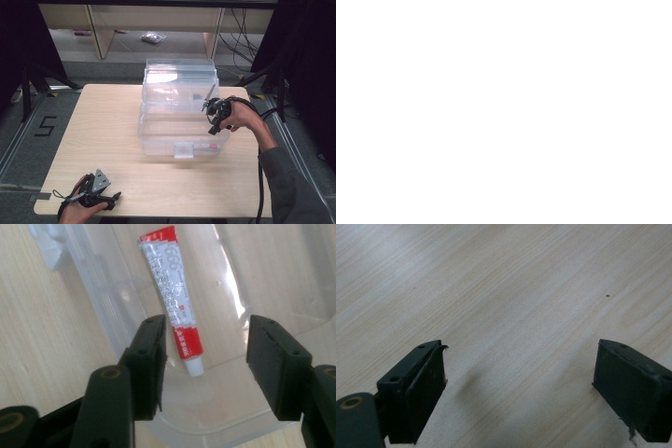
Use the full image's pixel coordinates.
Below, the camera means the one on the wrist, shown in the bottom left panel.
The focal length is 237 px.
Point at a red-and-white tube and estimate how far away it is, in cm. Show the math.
Location: (173, 296)
Edge pixels: (155, 231), (189, 373)
Size in the image = √((189 − 155)² + (373 − 231)²) = 146 px
Physical size ≈ 12.3 cm
Distance = focal length × physical size ÷ size in the image = 237 × 12.3 ÷ 146 = 20.0 cm
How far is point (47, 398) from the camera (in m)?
0.219
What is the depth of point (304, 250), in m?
0.209
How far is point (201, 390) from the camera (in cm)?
22.8
